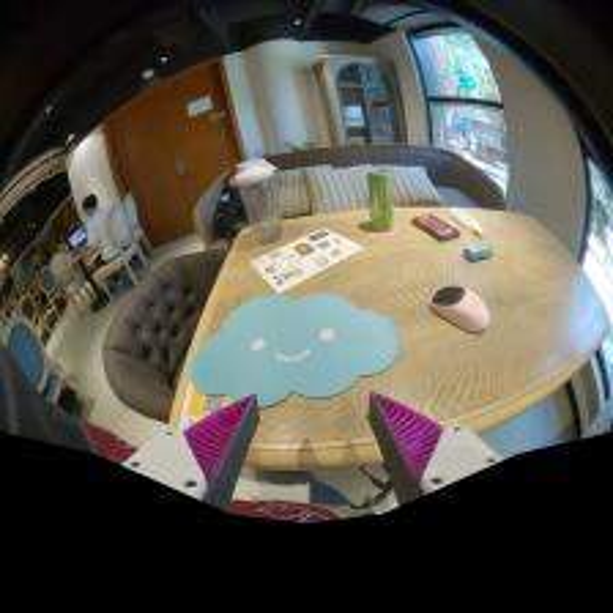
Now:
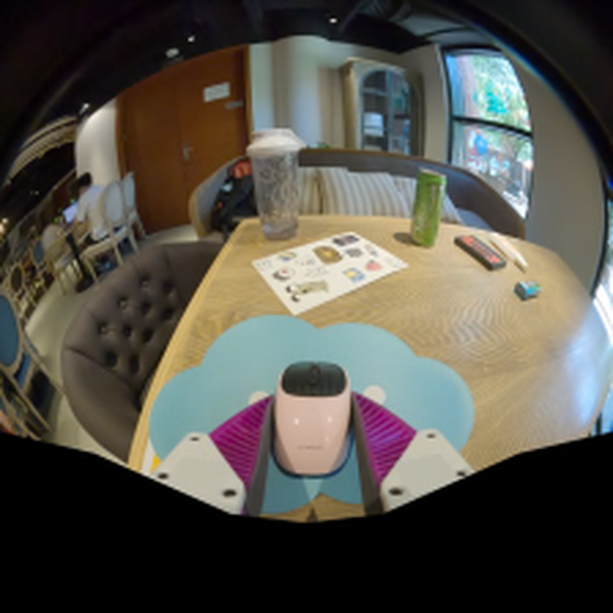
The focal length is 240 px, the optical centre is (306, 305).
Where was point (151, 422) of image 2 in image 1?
[190, 371]
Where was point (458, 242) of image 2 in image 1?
[415, 222]
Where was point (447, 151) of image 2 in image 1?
[428, 133]
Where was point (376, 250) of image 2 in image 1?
[341, 240]
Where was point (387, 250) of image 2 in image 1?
[349, 239]
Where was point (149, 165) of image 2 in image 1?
[146, 183]
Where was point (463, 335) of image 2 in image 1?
[401, 293]
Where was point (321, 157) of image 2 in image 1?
[306, 157]
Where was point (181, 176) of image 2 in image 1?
[180, 189]
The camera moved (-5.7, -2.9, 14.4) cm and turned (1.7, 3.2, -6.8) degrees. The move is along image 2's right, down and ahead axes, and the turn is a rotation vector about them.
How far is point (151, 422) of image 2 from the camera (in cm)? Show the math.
Same point in image 1: (190, 371)
Lens distortion: too large to triangulate
Depth ≈ 18.1 cm
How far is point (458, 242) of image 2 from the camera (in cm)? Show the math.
Same point in image 1: (415, 222)
Lens distortion: too large to triangulate
Depth ≈ 43.1 cm
